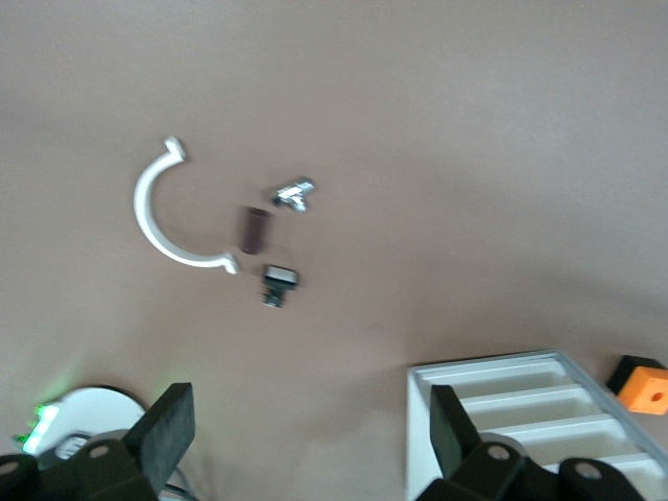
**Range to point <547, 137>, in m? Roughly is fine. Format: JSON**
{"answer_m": 0.57}

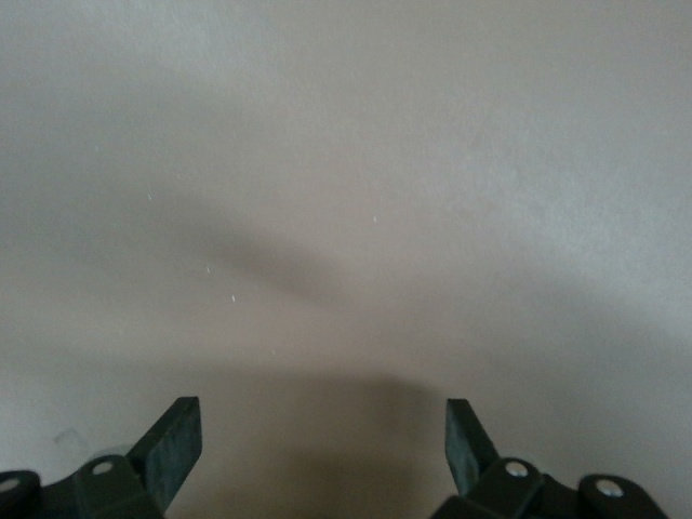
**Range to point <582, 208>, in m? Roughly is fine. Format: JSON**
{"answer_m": 0.27}

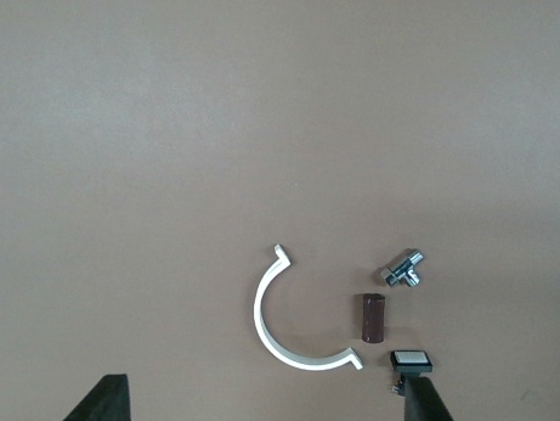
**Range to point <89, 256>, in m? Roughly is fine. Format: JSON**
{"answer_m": 0.63}

